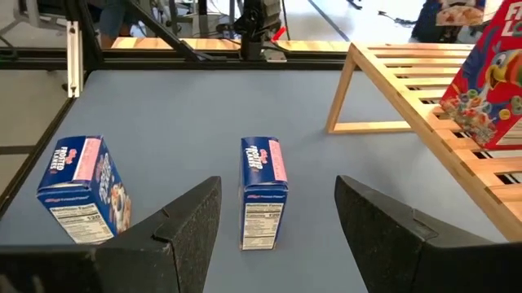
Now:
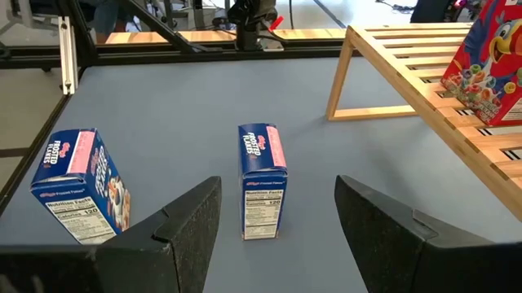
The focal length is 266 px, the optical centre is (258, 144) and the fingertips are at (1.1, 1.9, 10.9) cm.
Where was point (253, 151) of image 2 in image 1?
[255, 165]
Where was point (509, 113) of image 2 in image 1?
[503, 138]
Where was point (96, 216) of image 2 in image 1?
[98, 222]
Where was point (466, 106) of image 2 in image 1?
[463, 128]
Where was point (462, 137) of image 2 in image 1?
[458, 160]
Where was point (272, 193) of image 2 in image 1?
[272, 206]
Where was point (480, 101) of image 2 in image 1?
[476, 125]
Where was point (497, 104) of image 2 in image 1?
[493, 129]
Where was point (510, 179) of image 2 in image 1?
[502, 203]
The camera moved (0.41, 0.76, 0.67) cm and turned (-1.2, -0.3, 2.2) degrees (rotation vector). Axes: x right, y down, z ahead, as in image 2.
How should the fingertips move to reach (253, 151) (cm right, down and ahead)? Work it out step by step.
In image 1: (255, 165)
Lens distortion: small
Without the rotation = (255, 165) rotated by (1.2, 0.3, -2.2) degrees = (257, 159)
Disparity in y = 159 - 151 = 8 px, too small to triangulate
Depth ≈ 25.0 cm
Right of the camera = (x - centre x) · depth / focal length = (253 - 258) · 25.0 / 266 = -0.5 cm
Down from the camera = (y - centre y) · depth / focal length = (151 - 144) · 25.0 / 266 = 0.7 cm
From the fingertips = (right, down, depth) - fingertips = (-0.5, 0.7, 25.0) - (1.1, 1.9, 10.9) = (-1.6, -1.2, 14.1) cm
Between the fingers? no
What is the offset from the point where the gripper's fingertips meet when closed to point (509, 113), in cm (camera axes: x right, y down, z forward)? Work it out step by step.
In image 1: (503, 138)
Lens distortion: small
Without the rotation = (503, 138) rotated by (1.2, 0.3, -2.2) degrees = (505, 123)
Disparity in y = 123 - 113 = 10 px
Pixels from centre = 123 - 144 = -21 px
Depth = (focal length · move down - pixels from centre · move ahead) / disparity = (266 · 0.76 - (-21) · 0.67) / 10 = (202.16 - (-14.07)) / 10 = 216.23 / 10 = 21.6 cm
Right of the camera ≈ 20.7 cm
Down from the camera ≈ -2.5 cm
From the fingertips = (right, down, depth) - fingertips = (20.7, -2.5, 21.6) - (1.1, 1.9, 10.9) = (19.6, -4.4, 10.7) cm
Between the fingers? no
